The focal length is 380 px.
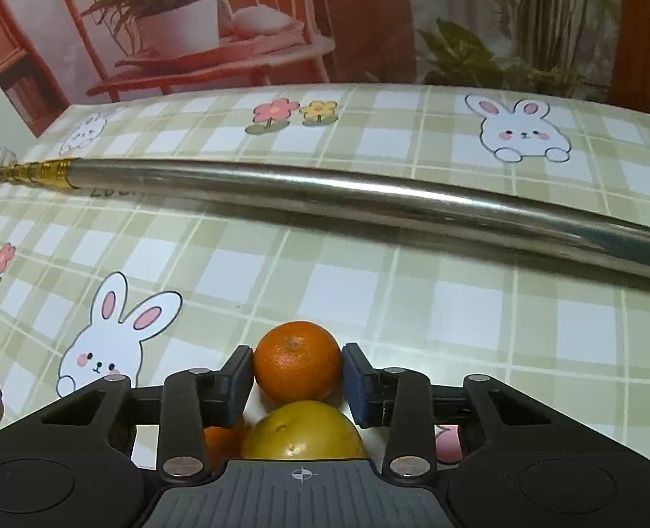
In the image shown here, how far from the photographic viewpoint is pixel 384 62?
48.0cm

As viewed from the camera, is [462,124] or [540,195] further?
[462,124]

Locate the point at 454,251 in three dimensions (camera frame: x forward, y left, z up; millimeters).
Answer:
(200, -70, 6)

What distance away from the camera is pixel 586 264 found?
0.583 ft

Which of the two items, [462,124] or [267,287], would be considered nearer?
[267,287]

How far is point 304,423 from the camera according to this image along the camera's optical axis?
0.378 ft

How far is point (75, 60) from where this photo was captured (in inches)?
20.52

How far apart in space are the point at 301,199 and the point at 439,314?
9.8cm

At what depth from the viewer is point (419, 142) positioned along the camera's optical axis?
0.842 feet

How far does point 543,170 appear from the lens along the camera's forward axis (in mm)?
222

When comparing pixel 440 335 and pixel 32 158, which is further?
pixel 32 158

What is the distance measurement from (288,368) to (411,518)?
3.66 inches

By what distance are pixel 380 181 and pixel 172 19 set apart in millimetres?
476

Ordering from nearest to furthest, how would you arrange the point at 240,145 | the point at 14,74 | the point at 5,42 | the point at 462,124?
the point at 462,124, the point at 240,145, the point at 5,42, the point at 14,74

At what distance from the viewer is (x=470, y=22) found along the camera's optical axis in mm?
396

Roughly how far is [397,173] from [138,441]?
21.6 centimetres

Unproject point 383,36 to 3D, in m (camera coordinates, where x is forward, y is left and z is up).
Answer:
(0.448, -0.082, 0.300)

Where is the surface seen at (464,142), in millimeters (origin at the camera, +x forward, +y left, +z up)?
(250, -98, 84)

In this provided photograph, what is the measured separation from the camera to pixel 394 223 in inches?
8.00

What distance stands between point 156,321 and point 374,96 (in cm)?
24.2

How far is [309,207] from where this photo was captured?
217 mm

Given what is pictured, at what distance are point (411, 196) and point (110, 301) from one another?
19.6 cm

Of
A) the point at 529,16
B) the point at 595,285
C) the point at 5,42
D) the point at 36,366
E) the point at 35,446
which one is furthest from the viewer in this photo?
the point at 5,42
